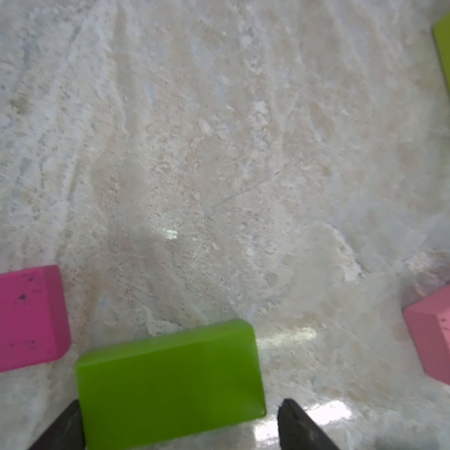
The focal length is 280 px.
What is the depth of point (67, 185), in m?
0.103
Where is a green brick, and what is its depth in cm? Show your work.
Location: (161, 388)
Endpoints: (80, 406), (259, 367)
Span in the image = √((259 − 80)² + (406 − 367)²) = 183 px
Actual span ≈ 5.9 cm
Depth = focal length × actual span ÷ span in the image = 280 × 5.9 ÷ 183 = 9.0 cm
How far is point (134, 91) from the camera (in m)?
0.106
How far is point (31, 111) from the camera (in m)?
0.102
